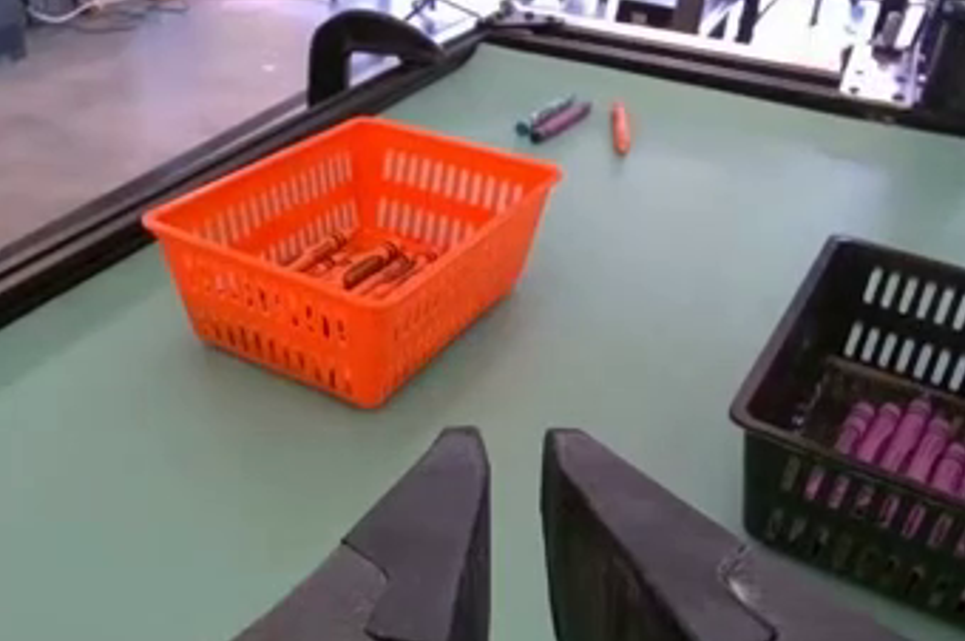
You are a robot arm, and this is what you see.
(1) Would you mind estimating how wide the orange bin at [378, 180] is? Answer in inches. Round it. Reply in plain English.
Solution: I'd say 7 inches.
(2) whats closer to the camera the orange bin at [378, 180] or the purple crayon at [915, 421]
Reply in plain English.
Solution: The purple crayon is closer to the camera.
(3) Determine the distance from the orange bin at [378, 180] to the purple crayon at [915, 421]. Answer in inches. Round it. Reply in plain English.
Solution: About 11 inches.
